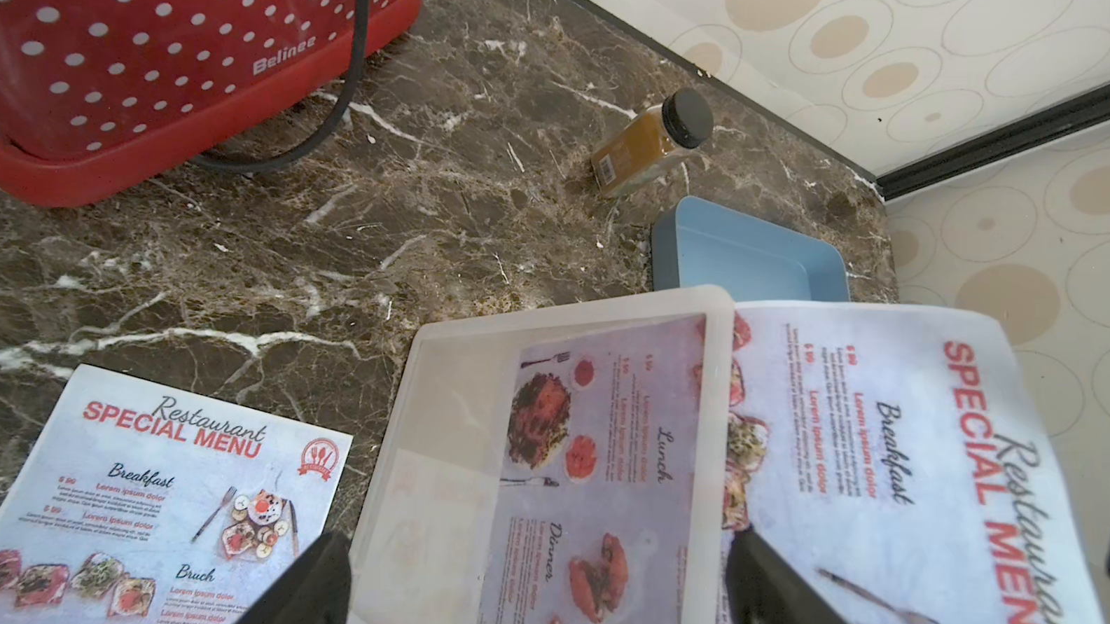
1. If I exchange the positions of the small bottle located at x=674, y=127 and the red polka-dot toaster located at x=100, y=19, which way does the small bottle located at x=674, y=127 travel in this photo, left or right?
left
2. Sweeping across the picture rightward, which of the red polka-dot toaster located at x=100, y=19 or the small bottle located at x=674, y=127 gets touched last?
the small bottle
